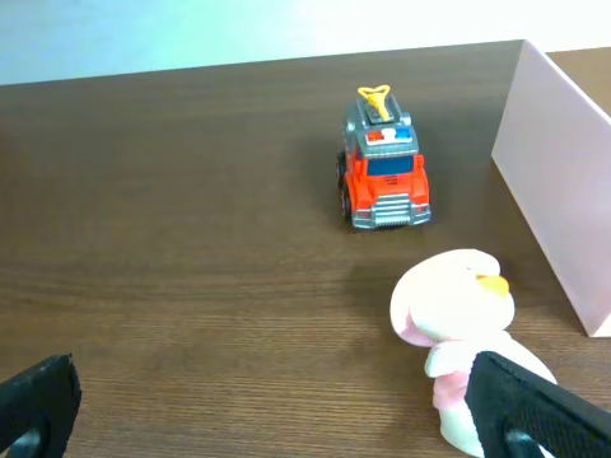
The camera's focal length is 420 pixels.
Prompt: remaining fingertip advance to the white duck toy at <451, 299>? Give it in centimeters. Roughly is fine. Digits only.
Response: 11

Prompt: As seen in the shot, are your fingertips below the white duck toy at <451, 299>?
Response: yes

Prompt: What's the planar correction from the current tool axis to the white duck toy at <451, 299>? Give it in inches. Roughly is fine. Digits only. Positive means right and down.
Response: (4, 2)

